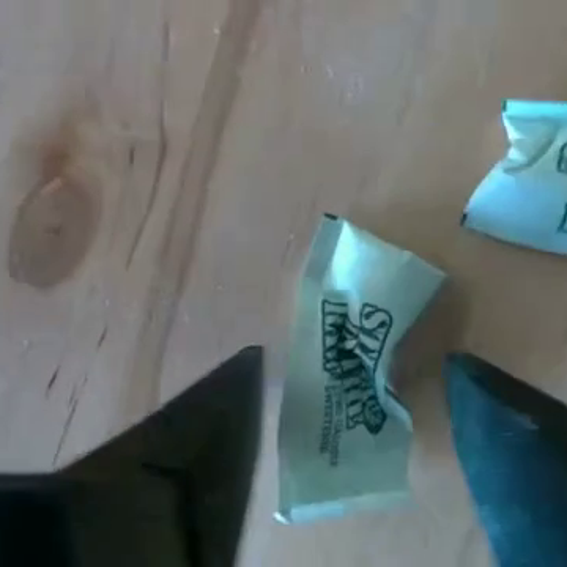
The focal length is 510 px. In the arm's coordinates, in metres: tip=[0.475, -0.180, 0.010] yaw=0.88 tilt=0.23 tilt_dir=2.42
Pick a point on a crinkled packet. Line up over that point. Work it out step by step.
Crinkled packet: pixel (369, 284)
Going straight down, the gripper lands at: (362, 377)
Error right in the image ~ 0.001 m
Error up in the image ~ 0.021 m
Image right, in the arm's axes = (cos(yaw), sin(yaw)) = (cos(0.88), sin(0.88)) = (0.637, 0.771)
Image up, in the arm's axes = (-sin(yaw), cos(yaw)) = (-0.771, 0.637)
Move = error right * image right + error up * image up = 0.001 * (0.637, 0.771) + 0.021 * (-0.771, 0.637) = (-0.016, 0.014) m
Goal = tip + move = (0.475, -0.180) + (-0.016, 0.014) = (0.459, -0.166) m
Distance to move = sqrt((-0.016)**2 + 0.014**2) = 0.021 m
Lined up to begin with (within 0.02 m)? 0.021 >= 0.02, so no
